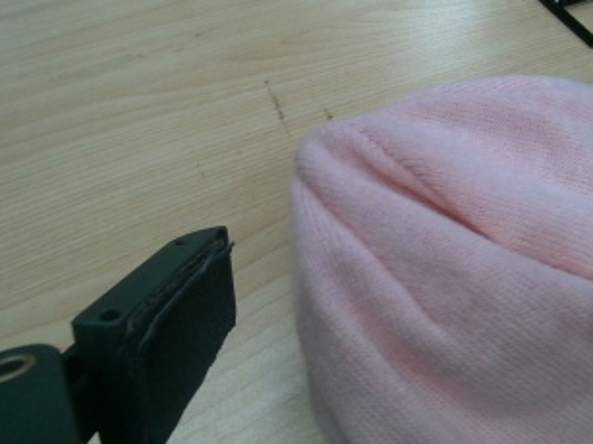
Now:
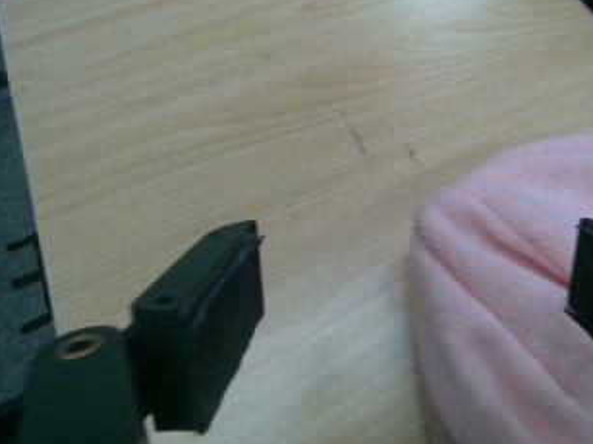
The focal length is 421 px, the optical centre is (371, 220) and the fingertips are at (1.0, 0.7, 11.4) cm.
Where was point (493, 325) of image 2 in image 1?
[362, 256]
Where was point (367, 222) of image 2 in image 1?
[276, 181]
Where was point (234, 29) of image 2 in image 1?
[172, 12]
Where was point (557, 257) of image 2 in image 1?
[435, 183]
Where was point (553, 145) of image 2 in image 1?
[453, 87]
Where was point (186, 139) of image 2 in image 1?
[108, 108]
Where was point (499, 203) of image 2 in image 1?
[378, 132]
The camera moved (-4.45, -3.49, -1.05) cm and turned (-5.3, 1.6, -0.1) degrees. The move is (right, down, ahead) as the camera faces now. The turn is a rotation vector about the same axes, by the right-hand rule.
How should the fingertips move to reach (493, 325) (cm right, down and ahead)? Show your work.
Match in image 1: (362, 256)
Lens distortion: small
Without the rotation = (362, 256) rotated by (5.3, -1.6, 0.1) degrees = (350, 217)
Shift in x = 350 - 493 = -143 px
Pixels from centre = 350 - 371 = -21 px
Depth = (focal length × move right - pixels from centre × move ahead) / shift = (421 × (-4.45) - (-21) × (-1.05)) / (-143) = (-1873.45 - 22.05) / (-143) = -1895.5 / (-143) = 13.3 cm
Right of the camera = (x - centre x) × depth / focal length = (493 - 371) × 13.3 / 421 = 3.9 cm
Down from the camera = (y - centre y) × depth / focal length = (325 - 220) × 13.3 / 421 = 3.3 cm
Offset = (right, down, depth) - fingertips = (3.9, 3.3, 13.3) - (1.0, 0.7, 11.4) = (2.9, 2.6, 1.9) cm
Between the fingers? no
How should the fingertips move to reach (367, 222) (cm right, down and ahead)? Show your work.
Match in image 1: (276, 181)
Lens distortion: small
Without the rotation = (276, 181) rotated by (5.3, -1.6, 0.1) degrees = (262, 141)
Shift in x = 262 - 367 = -105 px
Pixels from centre = 262 - 371 = -109 px
Depth = (focal length × move right - pixels from centre × move ahead) / shift = (421 × (-4.45) - (-109) × (-1.05)) / (-105) = (-1873.45 - 114.45) / (-105) = -1987.9 / (-105) = 18.9 cm
Right of the camera = (x - centre x) × depth / focal length = (367 - 371) × 18.9 / 421 = -0.2 cm
Down from the camera = (y - centre y) × depth / focal length = (222 - 220) × 18.9 / 421 = 0.1 cm
Offset = (right, down, depth) - fingertips = (-0.2, 0.1, 18.9) - (1.0, 0.7, 11.4) = (-1.2, -0.6, 7.5) cm
Between the fingers? no
